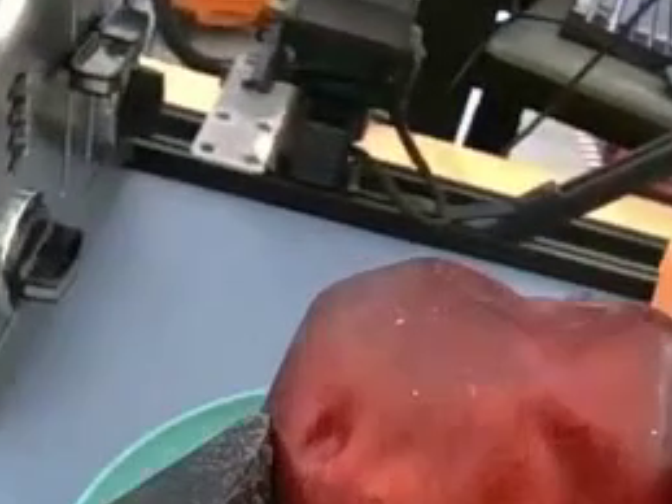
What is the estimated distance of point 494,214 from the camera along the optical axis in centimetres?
61.7

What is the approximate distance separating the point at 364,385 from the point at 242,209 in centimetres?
48.8

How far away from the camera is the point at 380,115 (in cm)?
73.2

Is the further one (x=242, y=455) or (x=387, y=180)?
(x=387, y=180)

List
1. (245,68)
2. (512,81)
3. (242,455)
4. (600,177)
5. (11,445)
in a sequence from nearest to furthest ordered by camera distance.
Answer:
(242,455), (11,445), (600,177), (245,68), (512,81)

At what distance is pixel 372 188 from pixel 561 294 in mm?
158

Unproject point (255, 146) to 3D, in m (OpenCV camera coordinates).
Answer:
(-0.056, -0.075, 0.621)

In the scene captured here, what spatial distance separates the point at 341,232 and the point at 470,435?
495 mm

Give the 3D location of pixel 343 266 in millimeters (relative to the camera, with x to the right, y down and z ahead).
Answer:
(6, 10, 556)

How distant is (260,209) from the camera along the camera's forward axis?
589 millimetres

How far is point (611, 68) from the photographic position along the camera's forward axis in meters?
0.86

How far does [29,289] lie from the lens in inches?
14.21

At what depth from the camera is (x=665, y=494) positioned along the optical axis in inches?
3.71

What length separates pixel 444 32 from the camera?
89.2cm

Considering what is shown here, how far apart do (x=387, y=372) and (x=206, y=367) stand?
0.35 meters

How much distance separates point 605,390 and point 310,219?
0.50 m

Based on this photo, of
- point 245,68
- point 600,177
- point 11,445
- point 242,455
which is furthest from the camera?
point 245,68

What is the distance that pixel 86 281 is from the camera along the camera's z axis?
0.48 meters

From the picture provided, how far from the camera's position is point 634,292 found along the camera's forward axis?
2.027 ft

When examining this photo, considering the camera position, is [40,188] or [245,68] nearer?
[40,188]

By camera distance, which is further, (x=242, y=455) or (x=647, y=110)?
(x=647, y=110)

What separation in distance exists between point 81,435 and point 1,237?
10.0 cm

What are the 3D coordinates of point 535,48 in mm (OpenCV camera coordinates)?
(208, -209, 873)
